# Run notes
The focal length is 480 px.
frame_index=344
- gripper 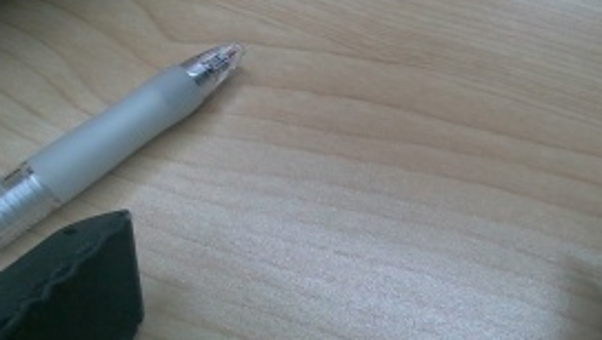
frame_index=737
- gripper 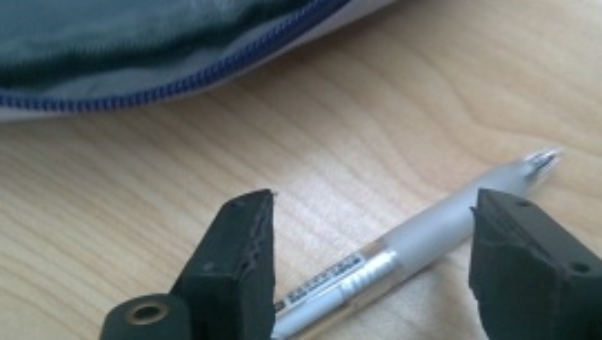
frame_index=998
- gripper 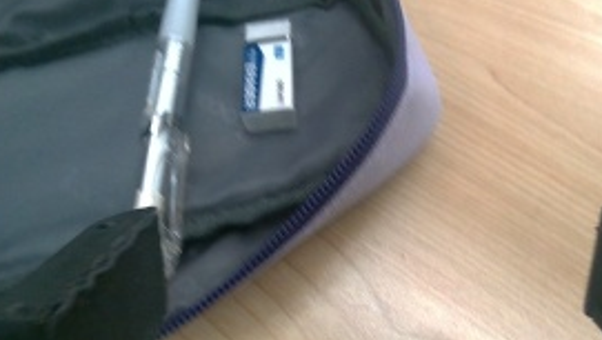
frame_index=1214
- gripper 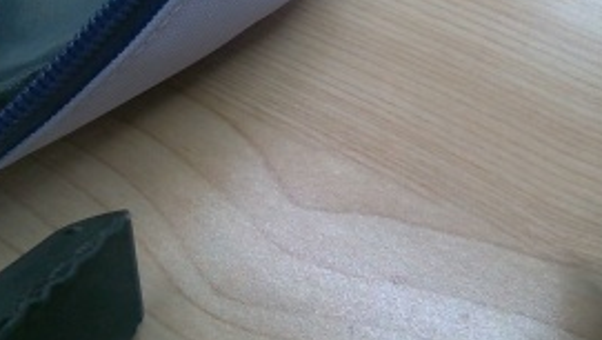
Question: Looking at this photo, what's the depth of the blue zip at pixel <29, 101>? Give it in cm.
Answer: 9 cm from the camera.

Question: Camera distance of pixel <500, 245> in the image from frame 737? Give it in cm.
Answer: It's roughly 8 cm from the lens.

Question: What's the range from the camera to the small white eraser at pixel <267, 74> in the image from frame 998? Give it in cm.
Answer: I'd say 17 cm.

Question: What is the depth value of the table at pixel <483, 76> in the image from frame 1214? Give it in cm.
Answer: Estimated at 12 cm.

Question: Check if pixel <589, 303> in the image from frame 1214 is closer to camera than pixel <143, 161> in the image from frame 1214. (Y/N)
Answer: Y

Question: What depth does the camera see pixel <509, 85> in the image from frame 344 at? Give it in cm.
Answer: The camera is 12 cm from pixel <509, 85> in the image from frame 344.

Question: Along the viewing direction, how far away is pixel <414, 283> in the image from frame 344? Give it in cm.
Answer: 10 cm or so.

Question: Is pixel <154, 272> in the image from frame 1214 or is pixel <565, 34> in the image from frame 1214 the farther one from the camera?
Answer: Probably pixel <565, 34> in the image from frame 1214.

